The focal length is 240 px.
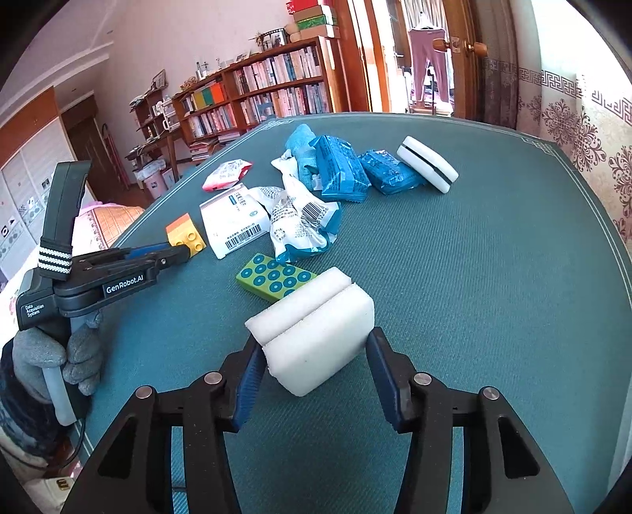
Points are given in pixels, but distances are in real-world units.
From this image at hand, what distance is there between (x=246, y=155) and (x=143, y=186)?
3057mm

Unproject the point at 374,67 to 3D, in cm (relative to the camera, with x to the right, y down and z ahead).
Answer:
(38.8, -132.3, 117.1)

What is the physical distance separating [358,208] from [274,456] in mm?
218

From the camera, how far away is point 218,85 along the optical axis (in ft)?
4.61

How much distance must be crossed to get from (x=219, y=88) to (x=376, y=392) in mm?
2123

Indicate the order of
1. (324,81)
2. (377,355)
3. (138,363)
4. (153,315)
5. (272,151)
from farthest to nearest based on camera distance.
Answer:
(324,81) → (272,151) → (153,315) → (138,363) → (377,355)

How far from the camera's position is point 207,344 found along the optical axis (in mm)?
161

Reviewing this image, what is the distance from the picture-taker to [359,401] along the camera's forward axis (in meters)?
0.12

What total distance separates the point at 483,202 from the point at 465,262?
3.77 inches

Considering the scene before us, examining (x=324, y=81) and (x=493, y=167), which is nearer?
(x=493, y=167)

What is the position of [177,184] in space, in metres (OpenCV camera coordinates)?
(-0.283, -0.169, 0.418)

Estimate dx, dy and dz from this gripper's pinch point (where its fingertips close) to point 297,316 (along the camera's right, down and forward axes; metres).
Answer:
(-0.009, -0.017, -0.031)

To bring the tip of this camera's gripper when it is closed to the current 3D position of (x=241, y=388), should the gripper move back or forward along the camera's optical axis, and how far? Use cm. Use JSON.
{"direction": "back", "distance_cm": 5.6}

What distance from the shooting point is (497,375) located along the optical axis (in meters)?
0.10

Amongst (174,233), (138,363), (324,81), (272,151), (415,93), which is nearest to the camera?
(138,363)

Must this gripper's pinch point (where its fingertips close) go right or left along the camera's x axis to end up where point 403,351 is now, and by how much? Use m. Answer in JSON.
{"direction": "right", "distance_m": 0.051}

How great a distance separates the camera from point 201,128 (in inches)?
70.68

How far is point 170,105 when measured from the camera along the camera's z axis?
166.8 cm

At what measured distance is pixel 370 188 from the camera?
0.25 meters

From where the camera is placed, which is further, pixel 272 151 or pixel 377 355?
pixel 272 151

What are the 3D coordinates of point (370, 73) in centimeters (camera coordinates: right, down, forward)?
(34.3, -122.8, 115.0)

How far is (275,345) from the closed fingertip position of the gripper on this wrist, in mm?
43

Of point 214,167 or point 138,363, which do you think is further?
point 214,167

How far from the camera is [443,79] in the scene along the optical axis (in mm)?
1687

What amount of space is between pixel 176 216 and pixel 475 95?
3.345 feet

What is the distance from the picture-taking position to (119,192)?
3193 mm

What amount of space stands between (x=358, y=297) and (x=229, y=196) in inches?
8.96
